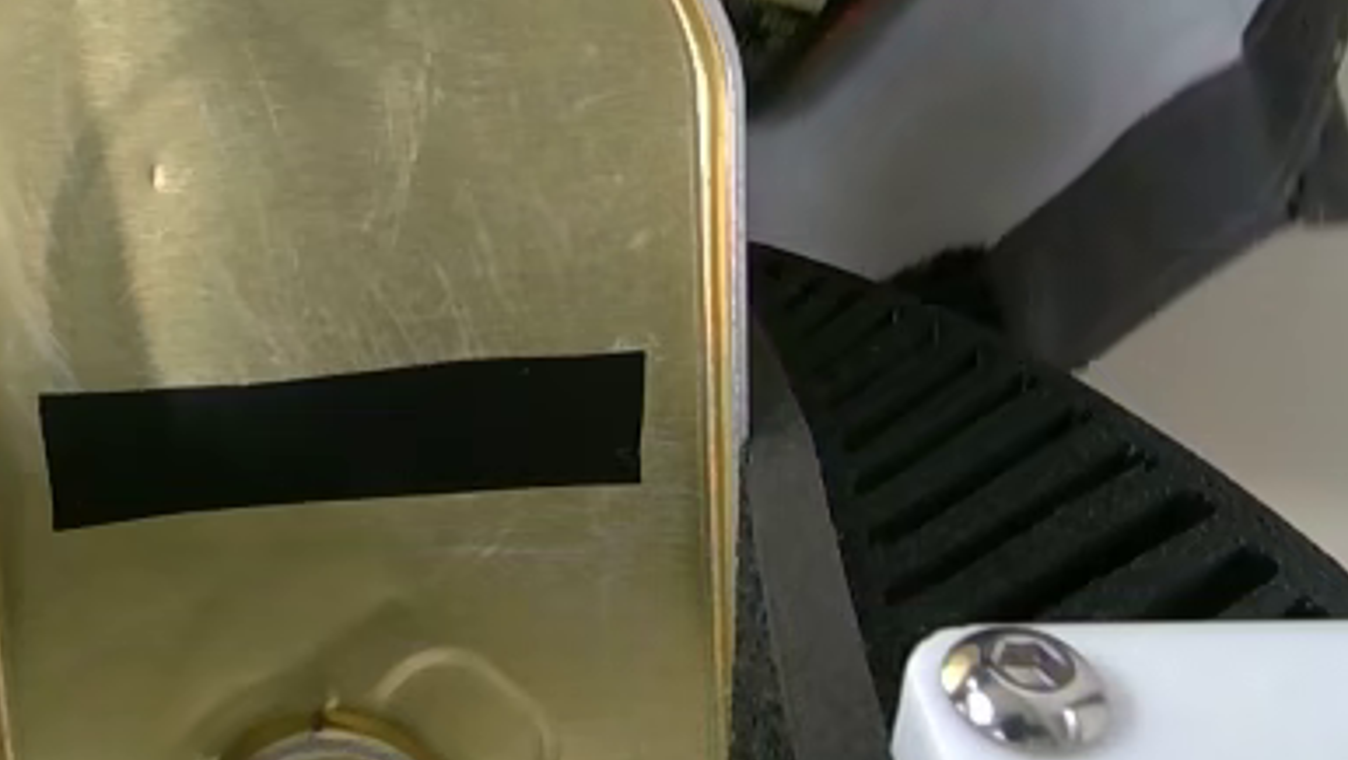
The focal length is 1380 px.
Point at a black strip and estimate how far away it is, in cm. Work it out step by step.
Position in the image: (530, 422)
Endpoints: (50, 462), (640, 415)
Size in pixels = √((640 − 50)² + (462 − 415)²) = 592 px
Physical size ≈ 4.0 cm
Depth = focal length × physical size / size in pixels = 1380 × 4.0 / 592 = 9.3 cm
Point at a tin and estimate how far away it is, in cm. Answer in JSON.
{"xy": [320, 159], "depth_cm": 9.2}
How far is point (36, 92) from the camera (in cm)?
9.0
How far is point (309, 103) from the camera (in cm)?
9.2
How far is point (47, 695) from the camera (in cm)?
9.3
